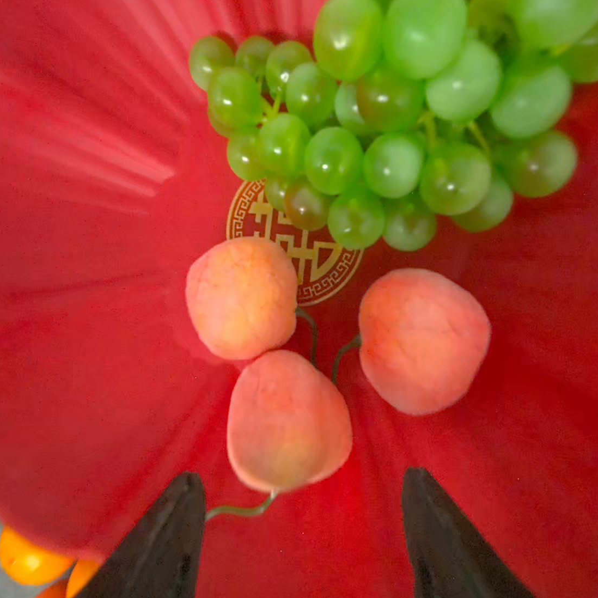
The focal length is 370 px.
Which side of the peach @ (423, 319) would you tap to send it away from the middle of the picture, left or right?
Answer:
Left.
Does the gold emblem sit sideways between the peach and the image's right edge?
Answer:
No.
